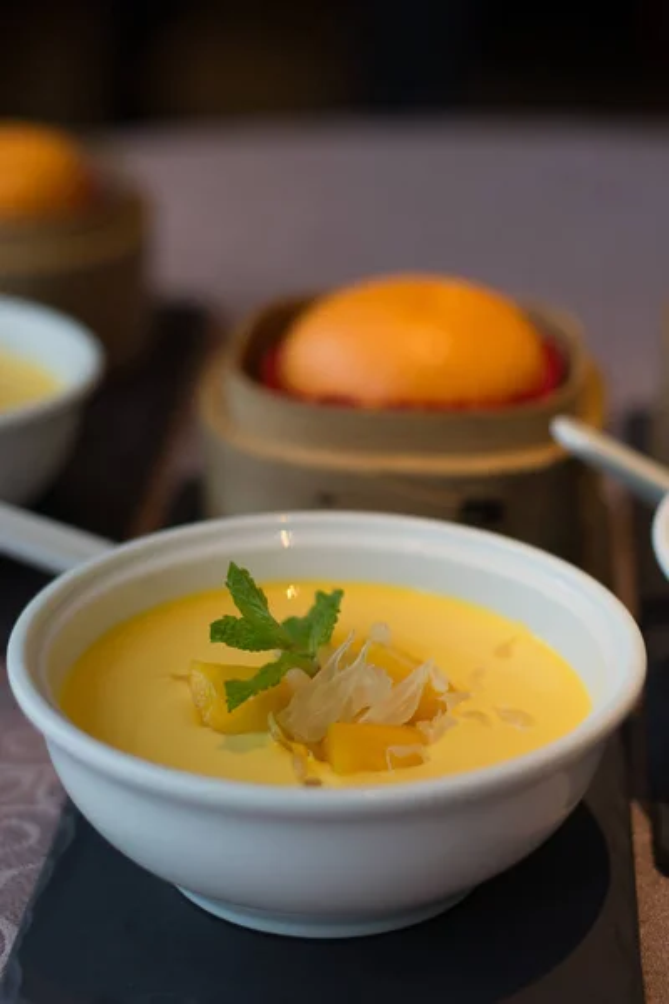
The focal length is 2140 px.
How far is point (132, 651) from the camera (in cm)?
43.2
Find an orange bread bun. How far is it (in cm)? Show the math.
Location: (413, 347)
Edge pixels: (280, 350), (541, 347)
Size in the image = sqrt((541 - 280)**2 + (350 - 347)**2) = 261 px
Real size ~ 6.5 cm
Distance from the camera = focal length * real size / size in the image = 2140 * 6.5 / 261 = 53.3 cm
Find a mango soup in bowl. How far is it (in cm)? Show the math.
Location: (325, 710)
Edge pixels: (24, 710), (631, 705)
Size in the image = sqrt((631 - 24)**2 + (710 - 705)**2) = 607 px
Real size ~ 11.4 cm
Distance from the camera = focal length * real size / size in the image = 2140 * 11.4 / 607 = 40.2 cm
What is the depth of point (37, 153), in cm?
68.5
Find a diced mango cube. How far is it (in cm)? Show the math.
Location: (372, 747)
Edge pixels: (325, 748), (422, 745)
Size in the image = sqrt((422 - 325)**2 + (748 - 745)**2) = 97 px
Real size ~ 1.8 cm
Distance from the camera = focal length * real size / size in the image = 2140 * 1.8 / 97 = 39.7 cm
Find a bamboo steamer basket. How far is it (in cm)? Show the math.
Location: (397, 447)
Edge pixels: (203, 430), (594, 477)
Size in the image = sqrt((594 - 203)**2 + (477 - 430)**2) = 394 px
Real size ~ 9.5 cm
Distance from the camera = focal length * real size / size in the image = 2140 * 9.5 / 394 = 51.6 cm
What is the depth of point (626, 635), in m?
0.404
